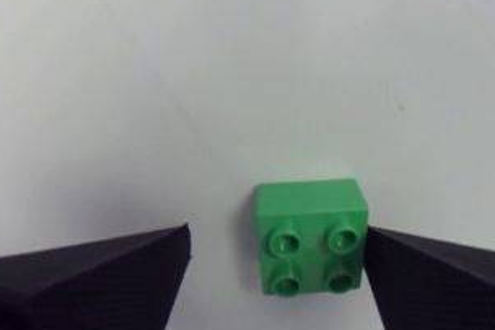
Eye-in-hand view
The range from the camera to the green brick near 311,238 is 9.8 cm.
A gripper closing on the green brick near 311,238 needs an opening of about 3.0 cm.
